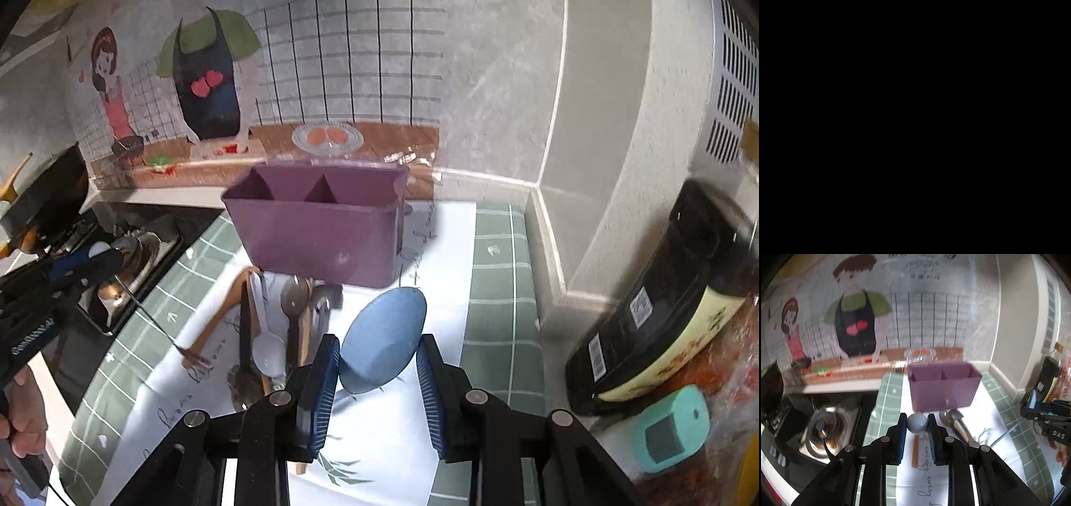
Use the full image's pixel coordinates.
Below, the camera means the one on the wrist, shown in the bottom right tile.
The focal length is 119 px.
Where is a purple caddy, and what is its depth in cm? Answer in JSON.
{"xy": [945, 388], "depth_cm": 27.6}
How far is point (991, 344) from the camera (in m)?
0.40
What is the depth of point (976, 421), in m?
0.29
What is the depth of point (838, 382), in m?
0.45
